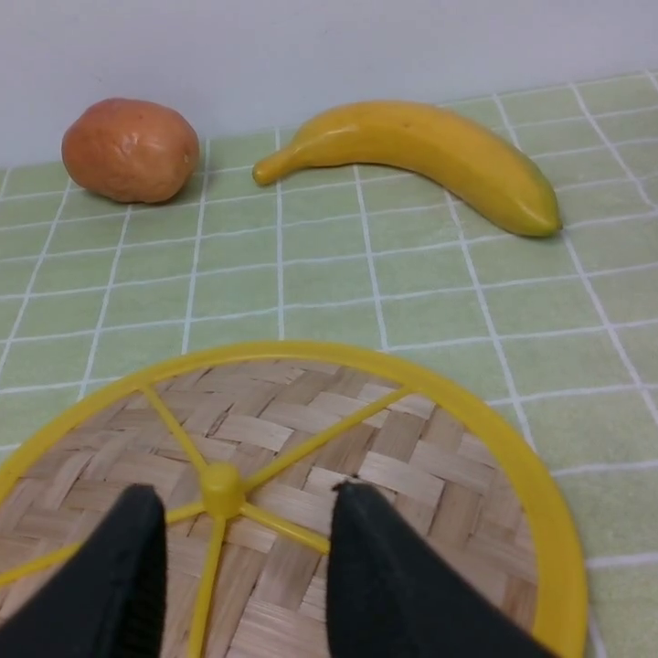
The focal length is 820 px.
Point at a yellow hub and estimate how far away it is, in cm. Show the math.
Location: (223, 492)
Edges: (218, 463), (228, 517)
Apparent size = sqrt((228 - 218)^2 + (517 - 463)^2) = 55 px
Physical size: about 1.9 cm
Distance = focal length * physical size / apparent size = 820 * 1.9 / 55 = 28.3 cm
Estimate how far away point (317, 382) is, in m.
0.327
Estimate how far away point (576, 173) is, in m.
0.420
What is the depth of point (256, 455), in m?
0.303
